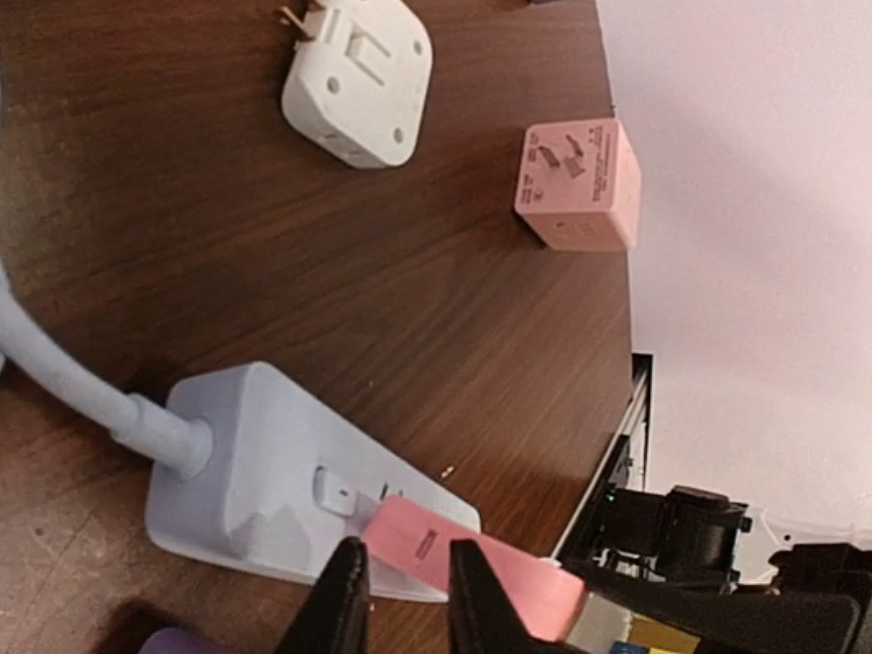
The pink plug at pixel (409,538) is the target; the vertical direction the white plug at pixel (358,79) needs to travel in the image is down.
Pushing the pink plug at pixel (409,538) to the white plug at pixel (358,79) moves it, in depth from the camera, farther
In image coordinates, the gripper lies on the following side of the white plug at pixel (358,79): right.
